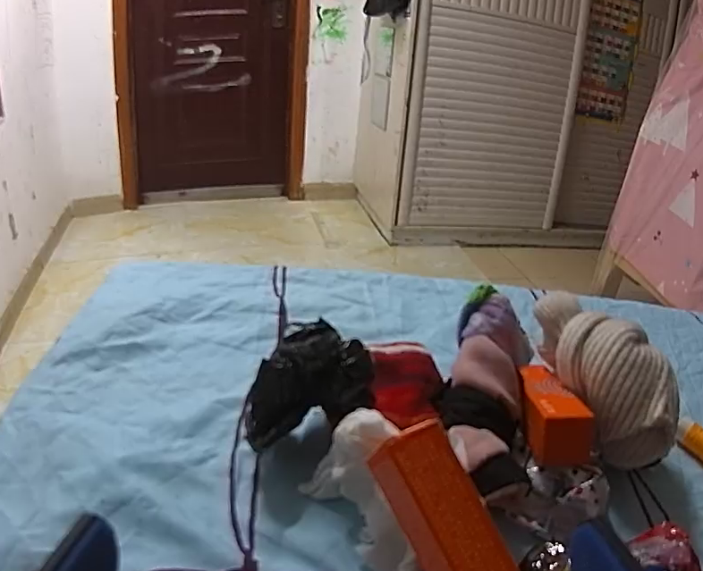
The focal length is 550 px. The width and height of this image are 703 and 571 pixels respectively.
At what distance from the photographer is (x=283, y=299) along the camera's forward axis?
0.381 meters

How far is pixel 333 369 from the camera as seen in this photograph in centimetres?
23.9

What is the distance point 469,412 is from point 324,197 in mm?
2634

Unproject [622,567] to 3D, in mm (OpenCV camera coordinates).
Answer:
(50, 49, 82)

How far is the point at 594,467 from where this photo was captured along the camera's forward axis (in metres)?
0.223

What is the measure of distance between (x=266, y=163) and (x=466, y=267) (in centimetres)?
113.8

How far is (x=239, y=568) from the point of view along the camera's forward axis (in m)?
0.195

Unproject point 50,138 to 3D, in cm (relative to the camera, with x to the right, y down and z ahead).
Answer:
(-133.6, -71.6, 217.4)

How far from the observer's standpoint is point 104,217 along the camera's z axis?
2.480 m

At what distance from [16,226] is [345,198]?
1.615m

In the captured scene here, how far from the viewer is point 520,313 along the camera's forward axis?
1.317 feet

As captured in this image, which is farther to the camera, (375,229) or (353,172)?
(353,172)

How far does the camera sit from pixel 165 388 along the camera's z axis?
11.50 inches

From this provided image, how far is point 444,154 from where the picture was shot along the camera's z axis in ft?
7.258

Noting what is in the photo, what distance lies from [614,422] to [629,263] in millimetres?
1832

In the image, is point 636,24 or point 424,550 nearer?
point 424,550

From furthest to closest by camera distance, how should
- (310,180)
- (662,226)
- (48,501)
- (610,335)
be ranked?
(310,180) > (662,226) > (610,335) > (48,501)
